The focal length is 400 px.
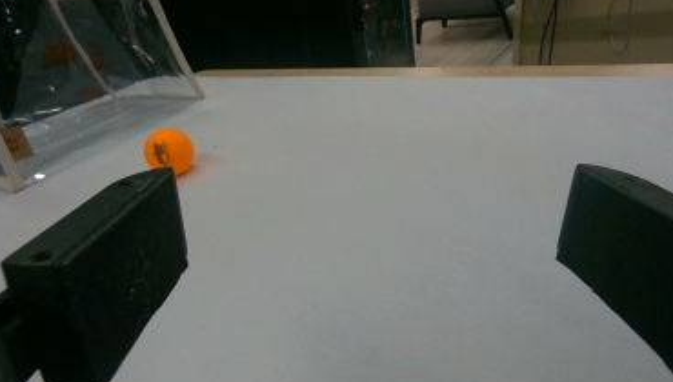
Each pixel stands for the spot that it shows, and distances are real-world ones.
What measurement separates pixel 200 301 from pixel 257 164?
151 millimetres

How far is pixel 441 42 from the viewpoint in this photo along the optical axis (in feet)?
10.95

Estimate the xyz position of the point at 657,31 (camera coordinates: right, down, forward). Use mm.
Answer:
(1041, -517, 1252)

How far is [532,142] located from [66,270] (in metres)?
0.29

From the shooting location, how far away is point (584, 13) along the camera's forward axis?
50.92 inches

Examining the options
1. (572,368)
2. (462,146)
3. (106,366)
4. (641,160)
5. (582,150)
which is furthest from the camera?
(462,146)

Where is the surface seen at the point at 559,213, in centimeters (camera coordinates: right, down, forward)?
(11.9, 1.2, 20.9)

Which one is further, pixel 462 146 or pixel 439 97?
pixel 439 97

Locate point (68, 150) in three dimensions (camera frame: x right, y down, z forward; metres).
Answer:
(-0.315, -0.048, 0.466)

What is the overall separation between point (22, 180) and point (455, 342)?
0.43m

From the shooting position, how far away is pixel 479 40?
316.2 cm

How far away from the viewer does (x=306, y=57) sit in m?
1.66

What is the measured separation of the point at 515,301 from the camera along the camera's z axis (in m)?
0.17

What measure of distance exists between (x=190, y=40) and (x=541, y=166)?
53.91 inches

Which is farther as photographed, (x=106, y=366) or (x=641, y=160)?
(x=641, y=160)

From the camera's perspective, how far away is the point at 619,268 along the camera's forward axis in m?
0.08

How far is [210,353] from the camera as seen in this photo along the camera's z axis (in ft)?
0.59

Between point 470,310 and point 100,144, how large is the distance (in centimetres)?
45.9

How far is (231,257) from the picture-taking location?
0.23 m

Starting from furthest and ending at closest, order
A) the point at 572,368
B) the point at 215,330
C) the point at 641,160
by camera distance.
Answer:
the point at 641,160 → the point at 215,330 → the point at 572,368

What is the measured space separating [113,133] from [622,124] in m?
0.53

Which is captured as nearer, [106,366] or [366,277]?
[106,366]

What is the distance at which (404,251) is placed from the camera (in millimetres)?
210
